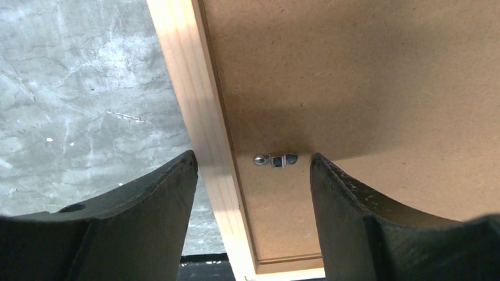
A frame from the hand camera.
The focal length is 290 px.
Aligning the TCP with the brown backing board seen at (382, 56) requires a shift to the right.
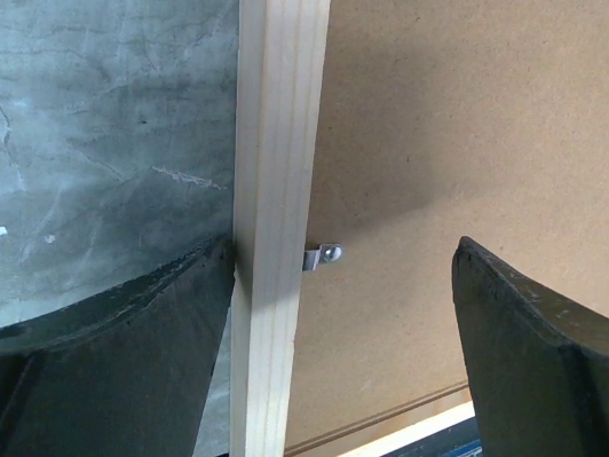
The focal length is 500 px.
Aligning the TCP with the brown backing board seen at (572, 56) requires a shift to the right.
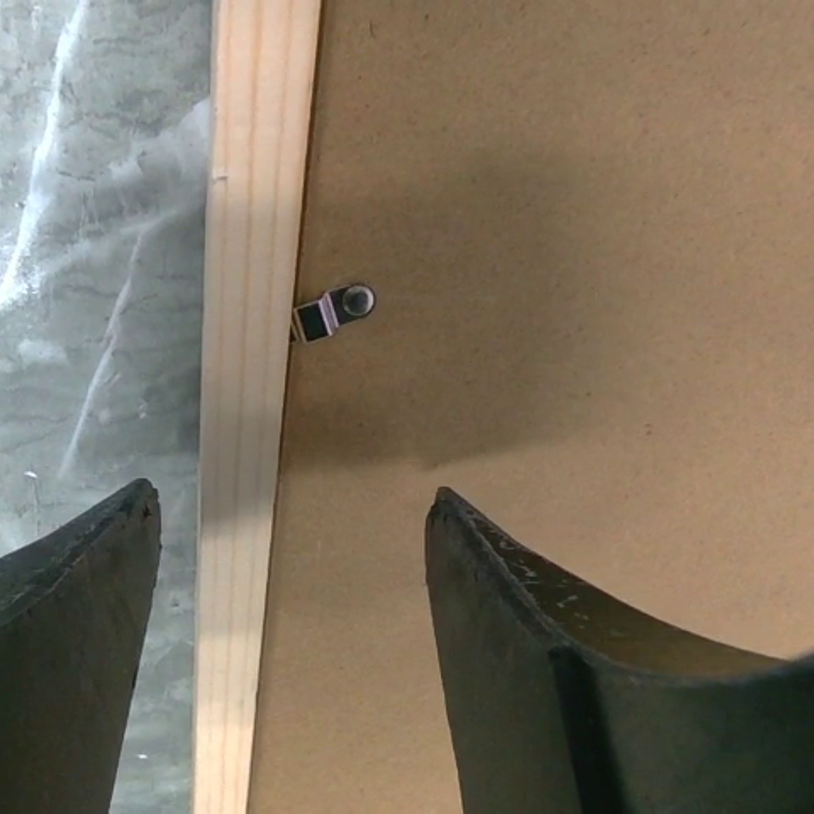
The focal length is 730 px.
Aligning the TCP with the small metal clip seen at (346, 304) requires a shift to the right.
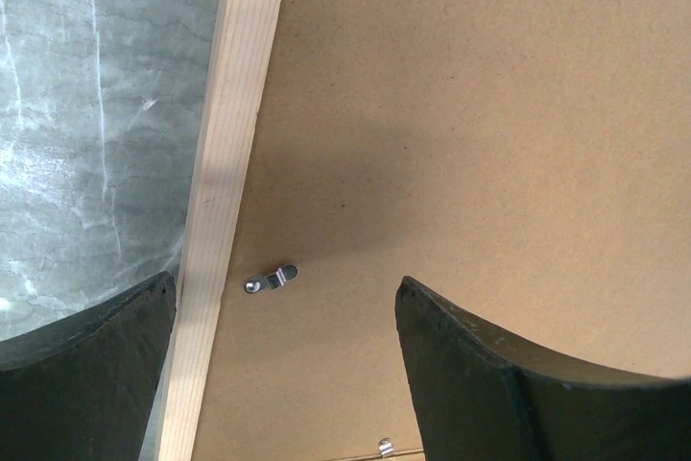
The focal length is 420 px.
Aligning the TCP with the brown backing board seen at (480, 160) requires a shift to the right.
